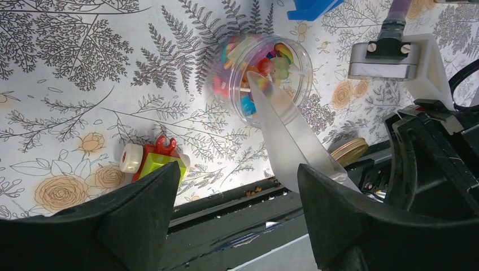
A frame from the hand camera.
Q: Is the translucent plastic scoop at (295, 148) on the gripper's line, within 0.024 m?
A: no
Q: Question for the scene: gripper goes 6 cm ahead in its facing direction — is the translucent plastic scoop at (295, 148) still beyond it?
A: no
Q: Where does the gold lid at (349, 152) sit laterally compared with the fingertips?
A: Something like 17.8 cm right.
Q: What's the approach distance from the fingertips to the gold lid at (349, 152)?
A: Looks like 15.2 cm.
